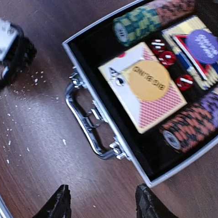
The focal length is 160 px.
gripper-frame offset to the purple dealer button at <203, 43> (centimeters; positive means right and up and forward): [12.0, 9.9, 10.2]
the card deck box at <160, 110> horizontal side vs hand: right
the card deck box at <160, 110> depth from viewpoint (centimeters): 16.2
vertical aim offset for the card deck box at <160, 110>, gripper frame (centimeters; count up as positive): 2.1
